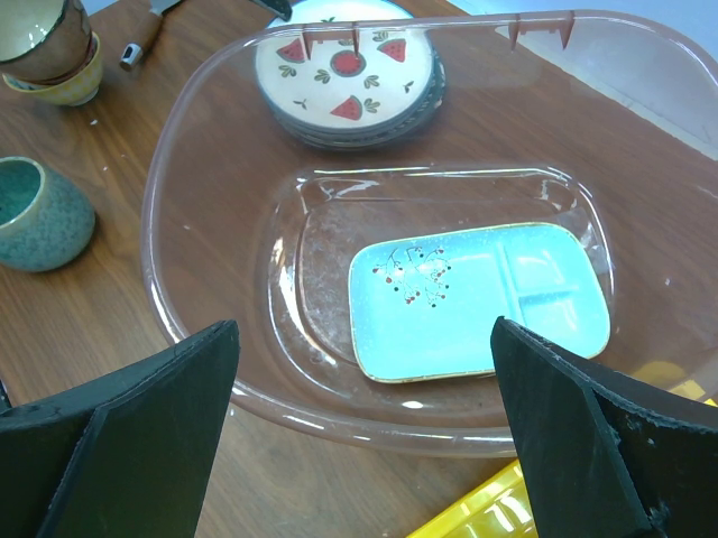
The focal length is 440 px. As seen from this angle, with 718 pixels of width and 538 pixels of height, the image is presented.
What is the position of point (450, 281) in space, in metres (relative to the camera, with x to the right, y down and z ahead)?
(0.077, 0.006, 0.415)

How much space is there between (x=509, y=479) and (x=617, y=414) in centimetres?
25.8

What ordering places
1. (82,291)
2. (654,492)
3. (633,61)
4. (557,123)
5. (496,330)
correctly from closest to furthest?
(654,492), (496,330), (633,61), (82,291), (557,123)

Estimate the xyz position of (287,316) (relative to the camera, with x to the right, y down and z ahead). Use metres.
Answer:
(-0.078, 0.039, 0.427)

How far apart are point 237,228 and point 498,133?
1.026 ft

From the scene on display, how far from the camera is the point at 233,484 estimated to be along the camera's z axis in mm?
364

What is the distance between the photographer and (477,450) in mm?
221

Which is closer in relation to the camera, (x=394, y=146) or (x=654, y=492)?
(x=654, y=492)

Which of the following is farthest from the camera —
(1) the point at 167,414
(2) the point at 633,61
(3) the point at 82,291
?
(3) the point at 82,291

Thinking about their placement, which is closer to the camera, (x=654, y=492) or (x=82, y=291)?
(x=654, y=492)

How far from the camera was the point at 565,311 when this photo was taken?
0.388m

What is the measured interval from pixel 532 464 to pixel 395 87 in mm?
452

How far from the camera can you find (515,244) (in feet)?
1.373

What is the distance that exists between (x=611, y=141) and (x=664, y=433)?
1.661 feet

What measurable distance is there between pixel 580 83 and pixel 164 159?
360 mm

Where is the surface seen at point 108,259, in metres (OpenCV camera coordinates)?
(-0.281, -0.018, 0.473)

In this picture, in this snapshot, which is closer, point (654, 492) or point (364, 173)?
point (654, 492)

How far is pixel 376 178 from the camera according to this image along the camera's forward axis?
48.9 cm

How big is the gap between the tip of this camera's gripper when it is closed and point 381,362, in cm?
23.4

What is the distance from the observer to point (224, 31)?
24.75 inches

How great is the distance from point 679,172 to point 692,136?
158 mm

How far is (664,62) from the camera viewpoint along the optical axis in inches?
13.05

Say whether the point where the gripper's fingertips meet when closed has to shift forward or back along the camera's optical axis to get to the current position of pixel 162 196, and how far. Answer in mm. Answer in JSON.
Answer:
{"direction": "forward", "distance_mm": 164}

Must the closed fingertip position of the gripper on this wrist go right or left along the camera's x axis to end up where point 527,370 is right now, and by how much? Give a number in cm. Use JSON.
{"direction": "right", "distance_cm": 4.4}

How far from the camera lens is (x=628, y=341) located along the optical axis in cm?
38.7

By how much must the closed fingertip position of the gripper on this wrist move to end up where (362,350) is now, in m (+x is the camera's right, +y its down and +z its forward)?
(-0.003, 0.046, 0.231)

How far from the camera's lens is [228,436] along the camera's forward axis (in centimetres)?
38.1
